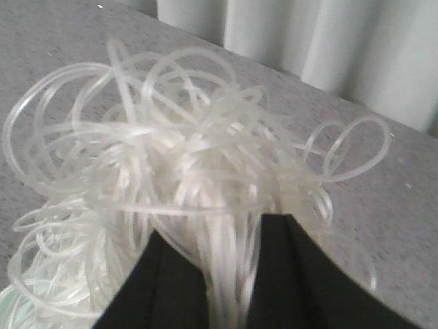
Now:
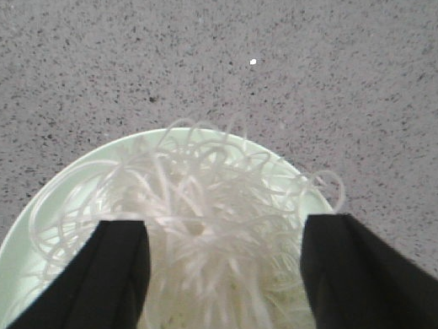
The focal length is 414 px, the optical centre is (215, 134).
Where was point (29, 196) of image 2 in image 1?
out of view
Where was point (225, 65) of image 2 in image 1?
hidden
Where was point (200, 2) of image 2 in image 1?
hidden
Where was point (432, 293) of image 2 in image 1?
on the gripper
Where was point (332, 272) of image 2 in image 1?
on the gripper
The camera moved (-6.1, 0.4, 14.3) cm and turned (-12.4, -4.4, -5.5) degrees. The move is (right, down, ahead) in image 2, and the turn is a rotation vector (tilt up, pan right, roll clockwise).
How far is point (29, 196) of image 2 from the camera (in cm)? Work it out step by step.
Same point in image 1: out of view, so can't triangulate
Estimated depth ≈ 24.4 cm
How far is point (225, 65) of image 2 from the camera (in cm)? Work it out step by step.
Same point in image 1: hidden, so can't triangulate
Estimated depth ≈ 30.5 cm
